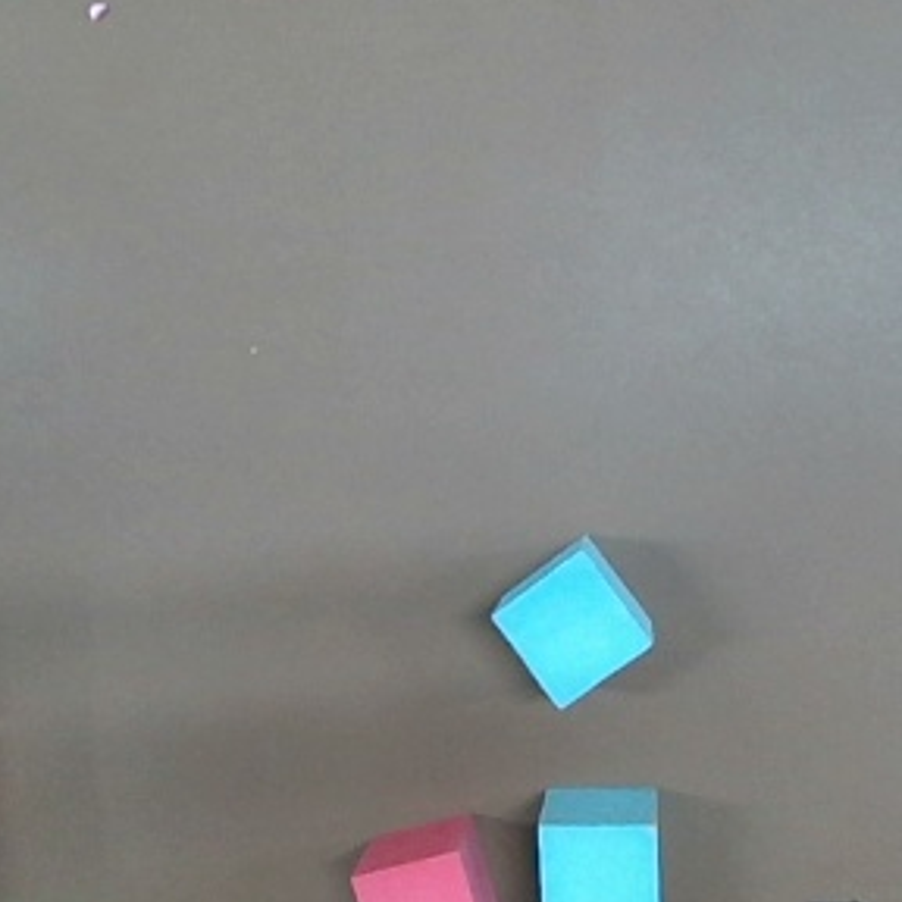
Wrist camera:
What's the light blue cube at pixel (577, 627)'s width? 6.2 cm
